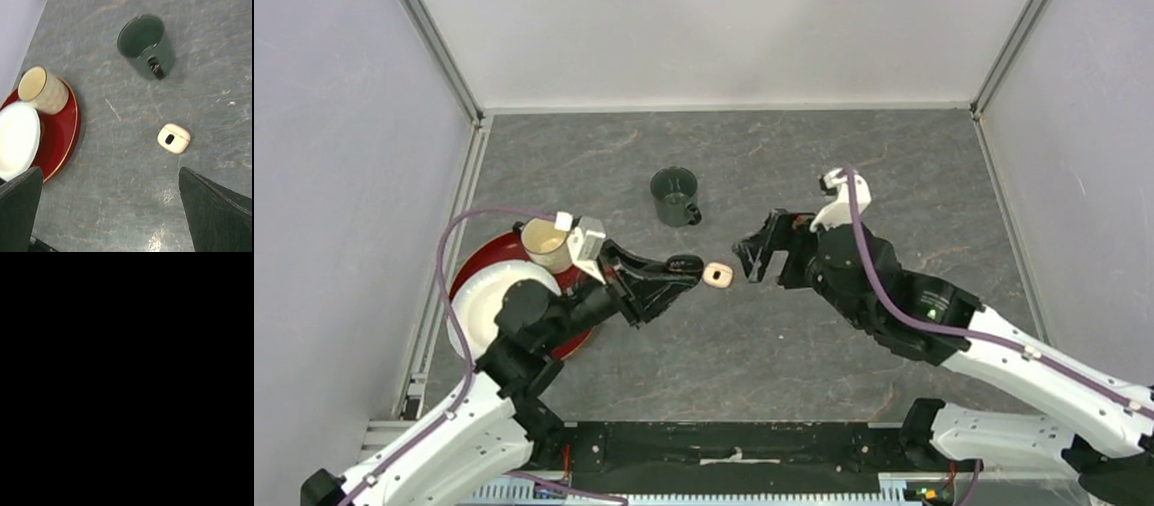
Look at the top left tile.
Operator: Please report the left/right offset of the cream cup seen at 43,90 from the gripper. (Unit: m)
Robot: 0.144 m to the left
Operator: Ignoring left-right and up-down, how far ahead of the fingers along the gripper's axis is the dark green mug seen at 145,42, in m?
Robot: 0.376 m
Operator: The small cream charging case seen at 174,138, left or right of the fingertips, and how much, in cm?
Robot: 10.7 cm to the right
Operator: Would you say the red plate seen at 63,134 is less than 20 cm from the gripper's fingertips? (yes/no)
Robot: no
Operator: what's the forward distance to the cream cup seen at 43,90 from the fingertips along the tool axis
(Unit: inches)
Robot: 13.1 in
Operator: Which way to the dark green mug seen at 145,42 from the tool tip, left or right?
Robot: right
